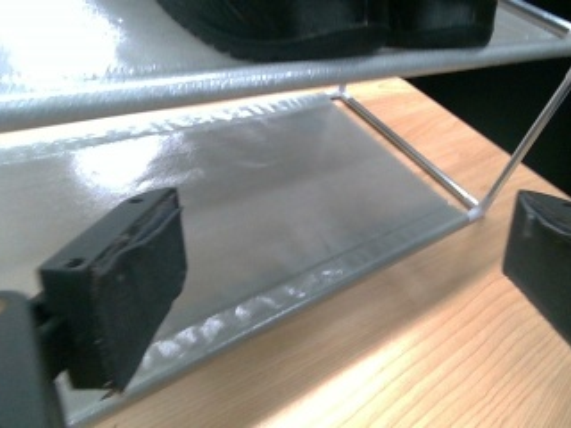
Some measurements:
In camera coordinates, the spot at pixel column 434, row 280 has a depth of 34.0 centimetres.
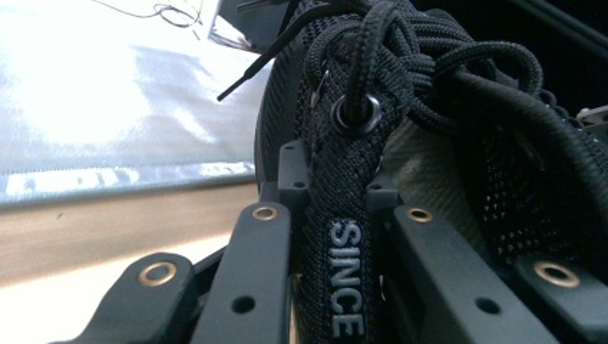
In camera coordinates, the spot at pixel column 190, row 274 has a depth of 6.1 centimetres.
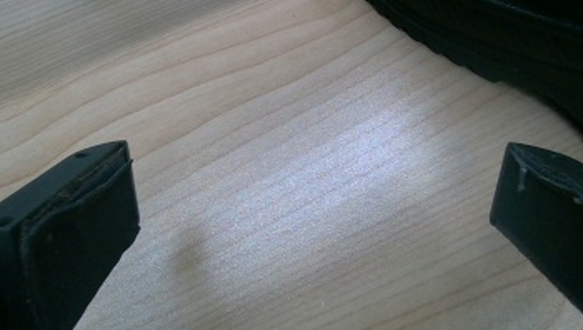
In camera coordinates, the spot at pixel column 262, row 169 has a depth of 12.4 centimetres.
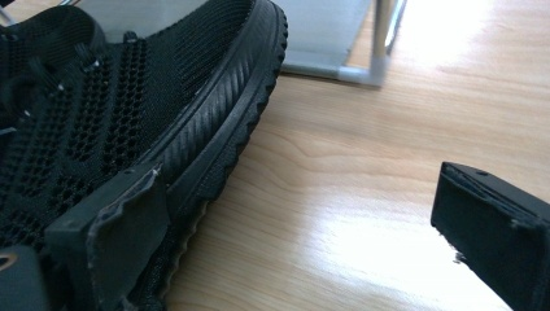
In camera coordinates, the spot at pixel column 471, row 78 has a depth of 20.9 centimetres.
